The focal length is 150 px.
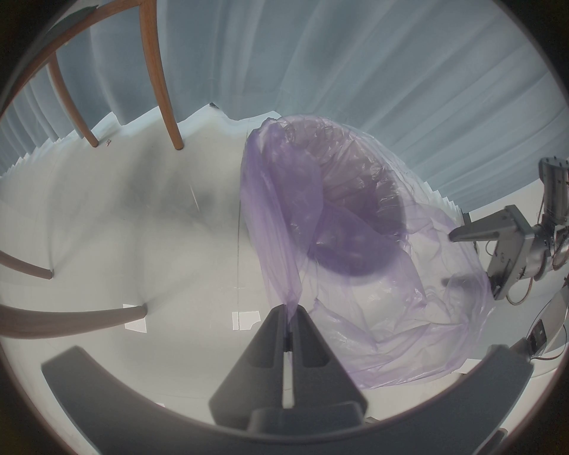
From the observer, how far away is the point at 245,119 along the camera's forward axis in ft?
1.543

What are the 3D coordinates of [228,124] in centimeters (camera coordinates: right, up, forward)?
(-19.3, 36.1, 45.1)

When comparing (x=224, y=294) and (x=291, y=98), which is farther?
(x=291, y=98)

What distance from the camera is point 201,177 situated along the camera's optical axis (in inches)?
14.75

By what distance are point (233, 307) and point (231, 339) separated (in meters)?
0.076

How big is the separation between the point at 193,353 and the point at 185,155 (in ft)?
1.686

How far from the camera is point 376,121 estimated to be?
39.2 cm

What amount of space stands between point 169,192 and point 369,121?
643 mm

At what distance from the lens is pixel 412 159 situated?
1.832 ft

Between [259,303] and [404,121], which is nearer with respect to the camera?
[259,303]

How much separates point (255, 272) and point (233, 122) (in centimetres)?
50.0

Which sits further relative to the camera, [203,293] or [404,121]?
[404,121]

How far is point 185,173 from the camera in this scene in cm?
36.1

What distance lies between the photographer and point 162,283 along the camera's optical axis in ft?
0.909

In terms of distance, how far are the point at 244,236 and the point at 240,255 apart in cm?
4.8

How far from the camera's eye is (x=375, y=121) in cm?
39.2

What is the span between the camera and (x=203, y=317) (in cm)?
28.5

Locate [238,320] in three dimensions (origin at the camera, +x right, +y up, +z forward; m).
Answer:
(-0.103, -0.207, 0.305)

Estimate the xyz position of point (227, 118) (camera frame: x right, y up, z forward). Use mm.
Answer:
(-201, 389, 455)

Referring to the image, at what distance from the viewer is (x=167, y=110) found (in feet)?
0.779

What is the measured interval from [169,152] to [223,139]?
0.570 feet
